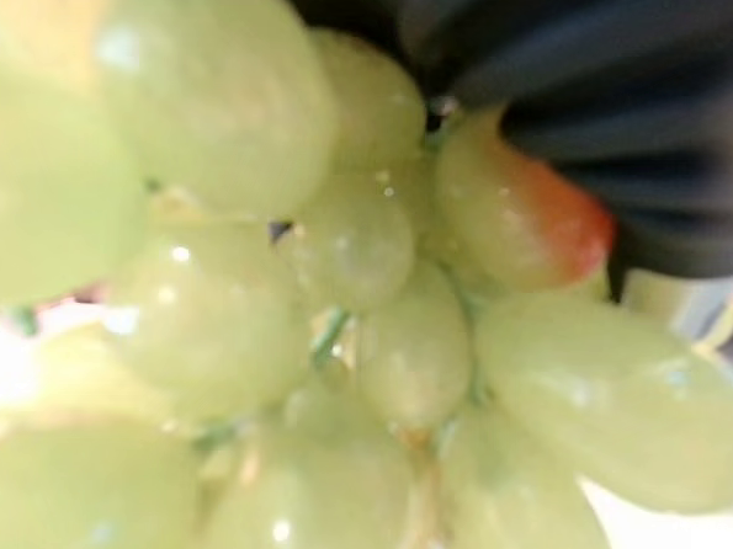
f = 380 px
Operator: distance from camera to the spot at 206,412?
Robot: 7.7 cm, roughly.
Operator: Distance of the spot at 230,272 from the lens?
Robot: The camera is 7.0 cm from the spot at 230,272.
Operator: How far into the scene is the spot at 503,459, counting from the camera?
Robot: That's 7.8 cm.
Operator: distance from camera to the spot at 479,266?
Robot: Somewhere near 8.6 cm.
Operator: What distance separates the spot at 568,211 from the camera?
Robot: 7.0 cm from the camera.
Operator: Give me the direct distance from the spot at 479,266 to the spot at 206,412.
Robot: Just about 6.6 cm.
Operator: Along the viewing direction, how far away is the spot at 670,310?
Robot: Around 7.4 cm.
